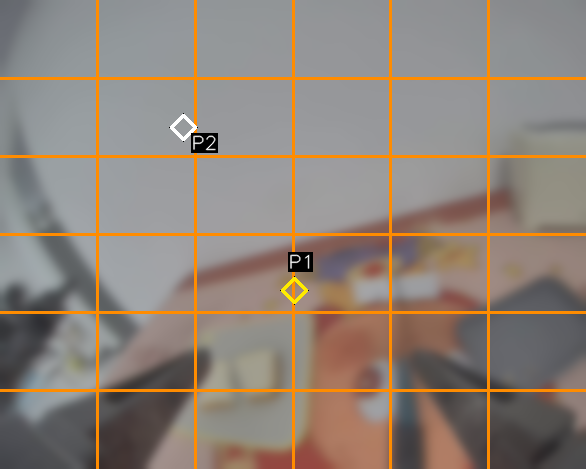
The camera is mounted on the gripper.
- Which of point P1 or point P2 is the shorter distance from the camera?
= point P1
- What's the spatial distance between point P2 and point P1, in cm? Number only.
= 49.0
